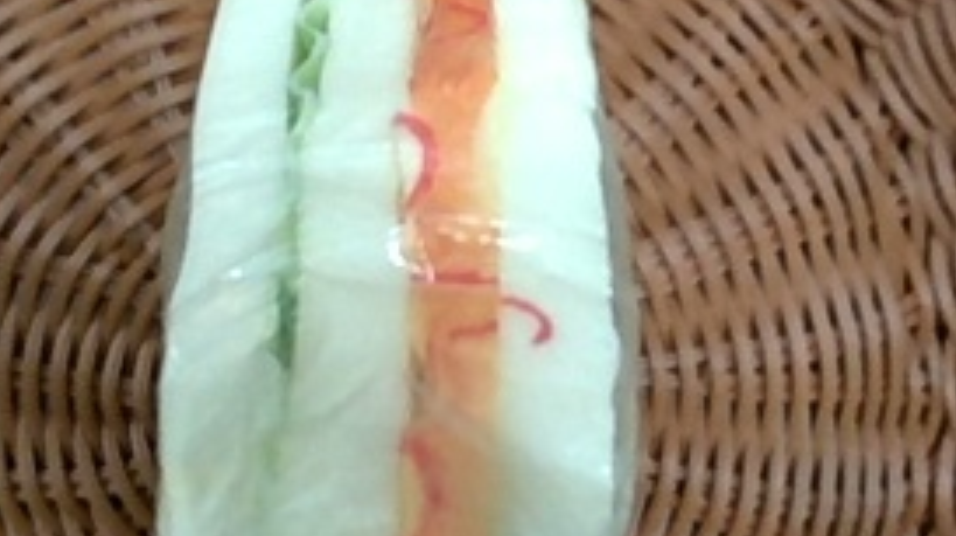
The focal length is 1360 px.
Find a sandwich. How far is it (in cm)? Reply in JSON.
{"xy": [400, 352], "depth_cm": 14.0}
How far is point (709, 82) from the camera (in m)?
0.229
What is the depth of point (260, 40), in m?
0.158
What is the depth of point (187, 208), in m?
0.152
